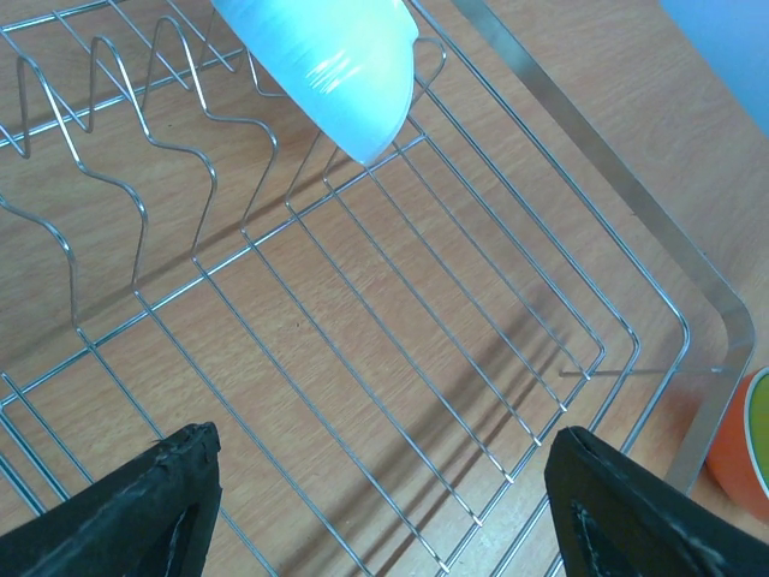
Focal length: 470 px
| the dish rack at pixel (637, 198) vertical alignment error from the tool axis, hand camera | up: 0.3 centimetres |
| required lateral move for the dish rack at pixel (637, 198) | right |
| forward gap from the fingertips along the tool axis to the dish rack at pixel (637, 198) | 18.2 centimetres |
